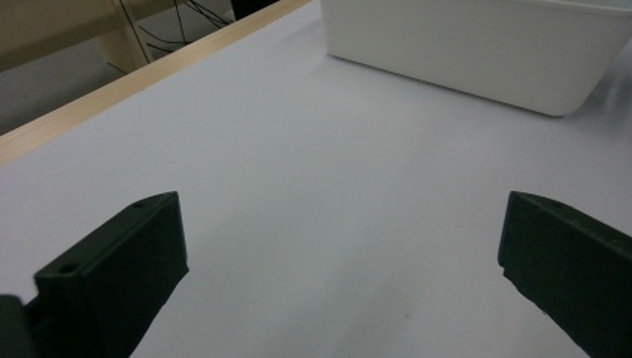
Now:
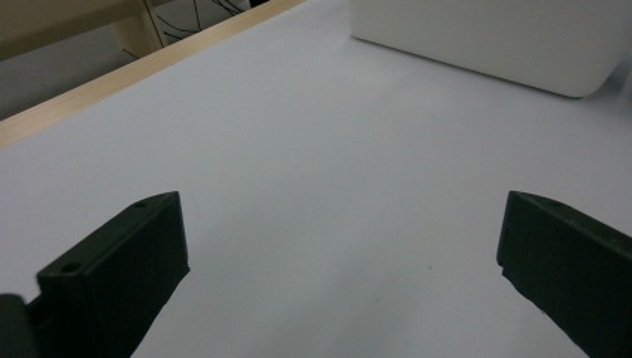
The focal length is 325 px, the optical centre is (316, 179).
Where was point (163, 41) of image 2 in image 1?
[147, 53]
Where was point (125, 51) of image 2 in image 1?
[110, 64]
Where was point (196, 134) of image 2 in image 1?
[161, 168]
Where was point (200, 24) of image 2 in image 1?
[185, 36]
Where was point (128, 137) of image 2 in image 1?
[90, 174]
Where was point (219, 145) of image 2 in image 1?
[186, 180]
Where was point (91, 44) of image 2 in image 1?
[75, 58]
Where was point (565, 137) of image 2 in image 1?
[549, 160]
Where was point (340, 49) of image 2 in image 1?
[316, 69]
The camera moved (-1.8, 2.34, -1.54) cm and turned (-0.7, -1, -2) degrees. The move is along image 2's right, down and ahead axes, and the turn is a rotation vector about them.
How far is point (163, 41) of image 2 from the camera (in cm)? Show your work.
In image 1: (147, 53)
Lens distortion: small
With the camera's turn undone = (147, 53) rotated by (0.7, 1, 2) degrees = (158, 44)
Parallax in x = 158 - 163 = -5 px, too small to triangulate
Estimated depth ≈ 162.5 cm
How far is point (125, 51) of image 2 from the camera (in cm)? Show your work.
In image 1: (110, 64)
Lens distortion: small
With the camera's turn undone = (110, 64) rotated by (0.7, 1, 2) degrees = (121, 54)
Parallax in x = 121 - 125 = -4 px, too small to triangulate
Estimated depth ≈ 191.1 cm
